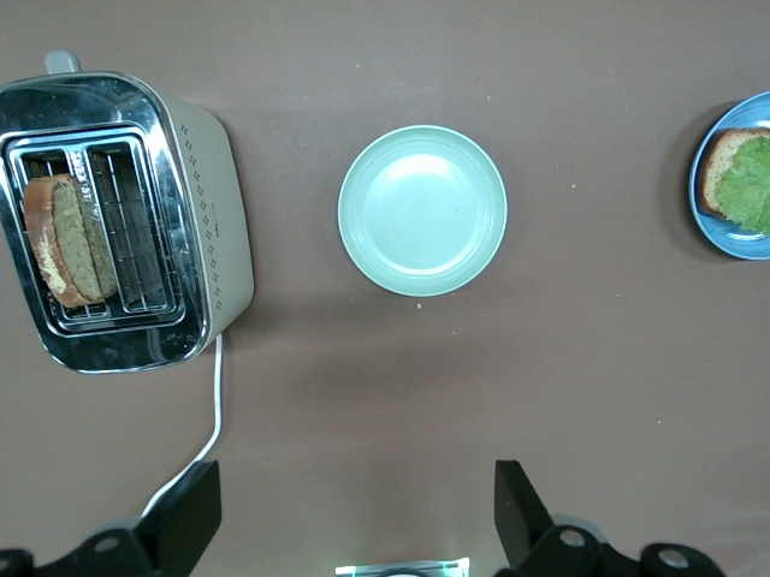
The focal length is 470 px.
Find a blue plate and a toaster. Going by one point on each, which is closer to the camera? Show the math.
Blue plate: at (424, 204), depth ≈ 56.2 cm
Toaster: at (148, 156), depth ≈ 37.1 cm
Depths: 37.1 < 56.2
Closer: toaster
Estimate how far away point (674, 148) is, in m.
0.563
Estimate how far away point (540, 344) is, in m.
0.613
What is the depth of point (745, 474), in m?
0.668
